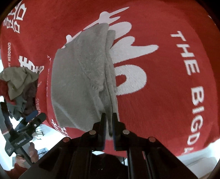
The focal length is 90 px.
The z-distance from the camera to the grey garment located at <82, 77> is 146 mm.
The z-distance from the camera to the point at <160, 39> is 124 mm.
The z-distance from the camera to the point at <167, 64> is 118 mm.
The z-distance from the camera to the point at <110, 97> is 135 mm.
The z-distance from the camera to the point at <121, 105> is 158 mm.
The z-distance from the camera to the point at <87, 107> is 149 mm.
